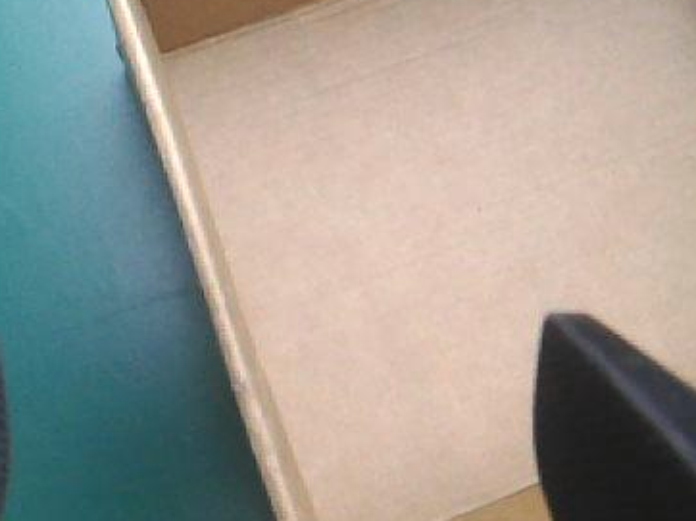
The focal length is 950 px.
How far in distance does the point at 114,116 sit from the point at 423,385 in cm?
13.6

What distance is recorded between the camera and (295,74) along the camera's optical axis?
0.324 metres

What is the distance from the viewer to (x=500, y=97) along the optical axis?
331 mm

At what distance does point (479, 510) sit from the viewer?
12.49 inches

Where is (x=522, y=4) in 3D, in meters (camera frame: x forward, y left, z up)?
(0.335, -0.061, 0.090)

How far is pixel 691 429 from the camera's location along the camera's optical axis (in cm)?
9.3

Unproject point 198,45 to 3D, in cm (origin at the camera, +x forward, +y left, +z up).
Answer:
(32.0, 5.1, 7.4)

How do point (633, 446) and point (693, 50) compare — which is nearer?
point (633, 446)

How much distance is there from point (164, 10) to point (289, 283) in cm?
9.9

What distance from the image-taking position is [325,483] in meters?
0.313

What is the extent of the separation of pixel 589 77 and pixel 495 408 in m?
0.118

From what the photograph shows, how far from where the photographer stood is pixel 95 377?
308 mm

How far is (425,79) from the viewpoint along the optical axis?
329 mm

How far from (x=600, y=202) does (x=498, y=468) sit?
0.308ft

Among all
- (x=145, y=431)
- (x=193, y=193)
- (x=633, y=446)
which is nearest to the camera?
(x=633, y=446)

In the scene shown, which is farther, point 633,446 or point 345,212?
point 345,212

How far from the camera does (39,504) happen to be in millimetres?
302

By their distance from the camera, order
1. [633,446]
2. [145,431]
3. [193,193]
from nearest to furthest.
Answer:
1. [633,446]
2. [193,193]
3. [145,431]

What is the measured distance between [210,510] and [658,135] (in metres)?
0.194

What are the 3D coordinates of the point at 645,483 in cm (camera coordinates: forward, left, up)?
(9.6, -2.8, -2.0)

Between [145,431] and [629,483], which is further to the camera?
[145,431]

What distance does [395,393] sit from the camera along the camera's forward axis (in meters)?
0.318
